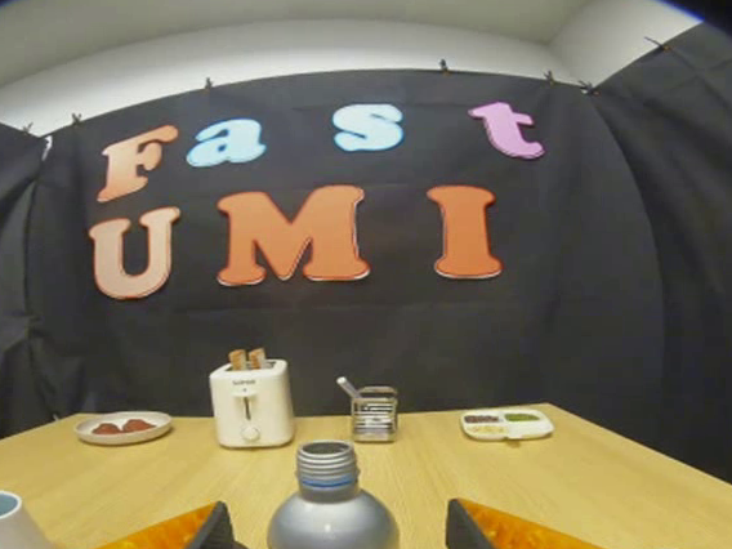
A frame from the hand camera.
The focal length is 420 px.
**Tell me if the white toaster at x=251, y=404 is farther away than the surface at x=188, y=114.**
no

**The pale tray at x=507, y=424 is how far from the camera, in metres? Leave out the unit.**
0.665

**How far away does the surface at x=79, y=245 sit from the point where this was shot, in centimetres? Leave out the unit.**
98.9

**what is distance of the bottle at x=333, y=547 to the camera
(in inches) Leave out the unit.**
6.0

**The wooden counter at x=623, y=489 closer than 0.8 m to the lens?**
yes

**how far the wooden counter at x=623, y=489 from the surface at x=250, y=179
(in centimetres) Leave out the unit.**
104.3

